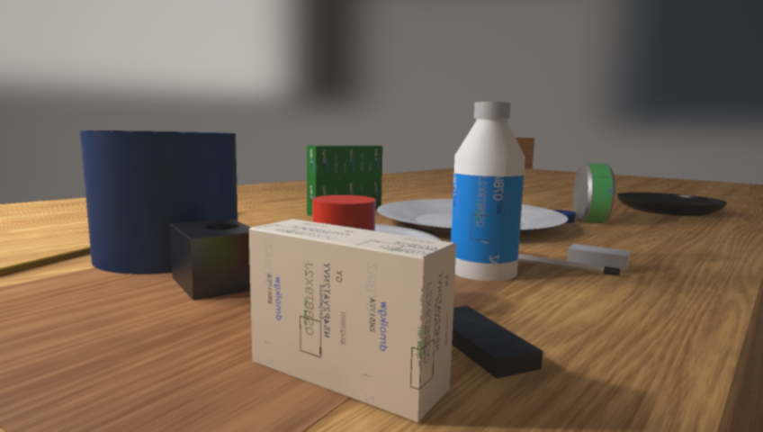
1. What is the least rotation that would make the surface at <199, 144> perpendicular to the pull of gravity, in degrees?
90 deg
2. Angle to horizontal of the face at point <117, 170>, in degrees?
90 deg
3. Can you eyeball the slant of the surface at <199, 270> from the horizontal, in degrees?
90 deg
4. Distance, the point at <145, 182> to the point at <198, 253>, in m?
0.097 meters
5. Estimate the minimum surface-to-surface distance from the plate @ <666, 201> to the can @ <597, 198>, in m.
0.111 meters
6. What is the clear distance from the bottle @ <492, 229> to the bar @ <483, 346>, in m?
0.095 meters
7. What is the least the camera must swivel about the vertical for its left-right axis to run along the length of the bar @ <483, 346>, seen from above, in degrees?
67 deg
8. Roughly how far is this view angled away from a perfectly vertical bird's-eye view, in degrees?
80 deg
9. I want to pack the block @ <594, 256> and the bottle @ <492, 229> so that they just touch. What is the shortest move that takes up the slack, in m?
0.069 meters
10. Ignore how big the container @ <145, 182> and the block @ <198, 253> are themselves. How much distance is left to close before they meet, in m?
0.014 meters
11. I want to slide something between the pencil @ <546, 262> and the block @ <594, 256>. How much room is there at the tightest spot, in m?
0.021 meters
